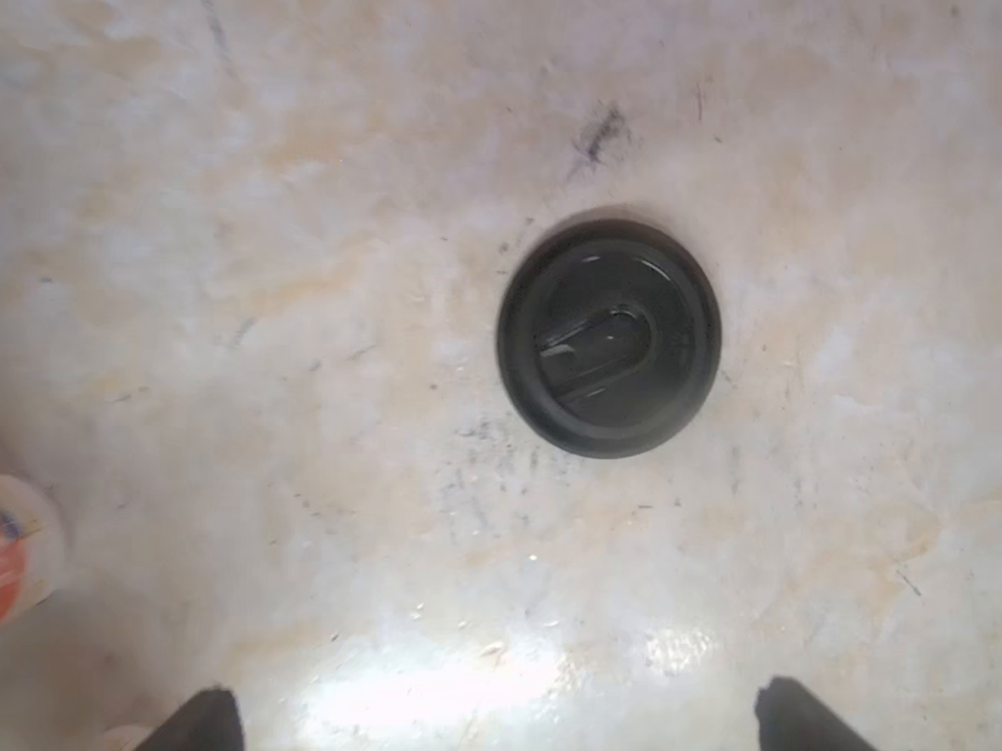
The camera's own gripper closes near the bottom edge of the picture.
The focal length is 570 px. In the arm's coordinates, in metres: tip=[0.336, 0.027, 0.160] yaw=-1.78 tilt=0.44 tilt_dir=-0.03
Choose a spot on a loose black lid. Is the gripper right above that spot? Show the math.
Loose black lid: pixel (609, 336)
Going straight down, the gripper lands at: (524, 525)
Offset right in the picture: about 0.032 m
Offset up in the picture: about 0.074 m
Picture right, in the arm's axes = (cos(yaw), sin(yaw)) = (cos(-1.78), sin(-1.78)) = (-0.208, -0.978)
Picture up, in the arm's axes = (-sin(yaw), cos(yaw)) = (0.978, -0.208)
Move = offset right * picture right + offset up * picture up = 0.032 * (-0.208, -0.978) + 0.074 * (0.978, -0.208) = (0.066, -0.047) m
New position = tip + move = (0.336, 0.027) + (0.066, -0.047) = (0.402, -0.020) m
Distance to move = sqrt(0.066^2 + (-0.047)^2) = 0.081 m
Lined up (within 0.02 m)? 0.081 >= 0.02, so no
